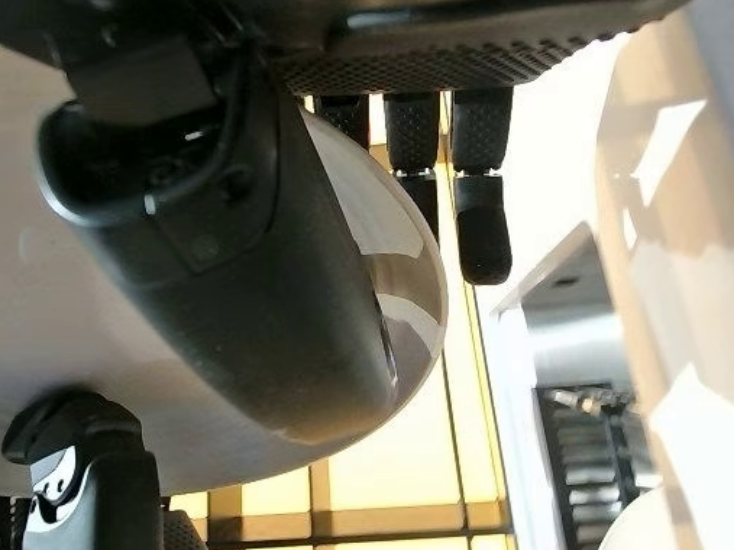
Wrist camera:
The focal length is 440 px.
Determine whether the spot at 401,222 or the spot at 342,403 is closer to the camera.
the spot at 342,403

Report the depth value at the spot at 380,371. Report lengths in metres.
0.086 m

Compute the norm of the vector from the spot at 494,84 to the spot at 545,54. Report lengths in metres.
0.021 m

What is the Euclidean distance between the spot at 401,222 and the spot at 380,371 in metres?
0.044 m

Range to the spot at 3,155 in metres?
0.089 m

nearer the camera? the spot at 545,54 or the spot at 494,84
the spot at 545,54

